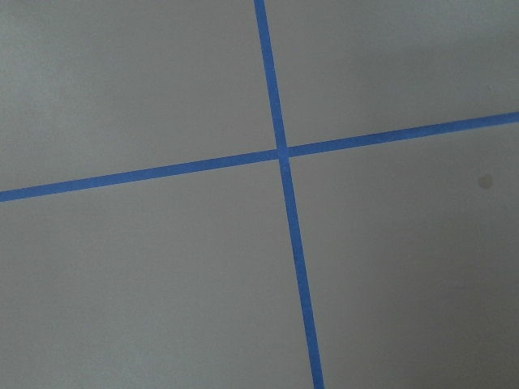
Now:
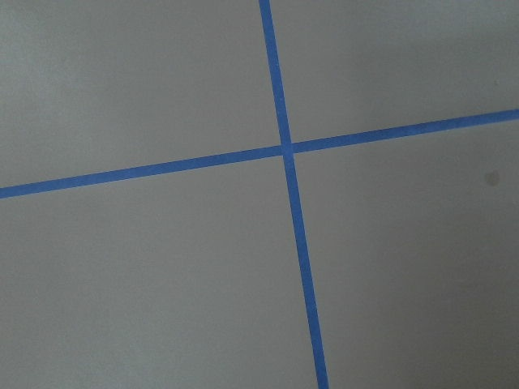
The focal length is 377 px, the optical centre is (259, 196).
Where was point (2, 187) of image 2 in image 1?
[1, 191]
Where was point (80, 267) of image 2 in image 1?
[78, 269]
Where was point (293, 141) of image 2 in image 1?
[288, 145]
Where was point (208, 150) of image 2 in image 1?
[205, 154]
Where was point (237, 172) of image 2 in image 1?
[233, 175]
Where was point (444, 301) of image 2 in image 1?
[438, 303]
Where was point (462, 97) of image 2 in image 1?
[455, 102]
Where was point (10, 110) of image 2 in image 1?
[9, 115]
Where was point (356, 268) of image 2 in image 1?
[351, 271]
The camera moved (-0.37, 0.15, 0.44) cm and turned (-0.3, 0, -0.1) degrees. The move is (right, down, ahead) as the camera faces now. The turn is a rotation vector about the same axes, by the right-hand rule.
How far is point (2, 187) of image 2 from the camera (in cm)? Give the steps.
In image 1: (1, 191)
Lens distortion: small
With the camera's turn undone = (1, 191) rotated by (0.3, 0, 0.1) degrees = (1, 189)
Parallax in y = 189 - 187 = 2 px, too small to triangulate
Depth ≈ 36.3 cm
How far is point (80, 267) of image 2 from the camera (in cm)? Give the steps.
In image 1: (78, 269)
Lens distortion: small
With the camera's turn undone = (78, 269) rotated by (0.3, 0, 0.1) degrees = (78, 267)
Parallax in x = 78 - 80 = -2 px, too small to triangulate
Depth ≈ 36.2 cm
